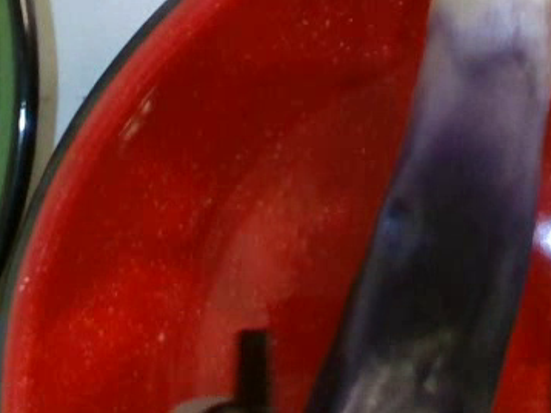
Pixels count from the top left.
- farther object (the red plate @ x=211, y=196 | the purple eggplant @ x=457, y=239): The red plate.
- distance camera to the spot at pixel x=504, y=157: 175mm.
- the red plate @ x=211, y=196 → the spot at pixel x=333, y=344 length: 52mm.
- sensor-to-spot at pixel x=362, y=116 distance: 221mm.
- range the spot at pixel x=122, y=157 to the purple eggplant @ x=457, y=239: 75mm.
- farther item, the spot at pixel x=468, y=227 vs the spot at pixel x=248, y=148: The spot at pixel x=248, y=148.
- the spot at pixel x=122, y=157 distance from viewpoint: 204mm.
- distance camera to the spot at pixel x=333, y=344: 194mm.
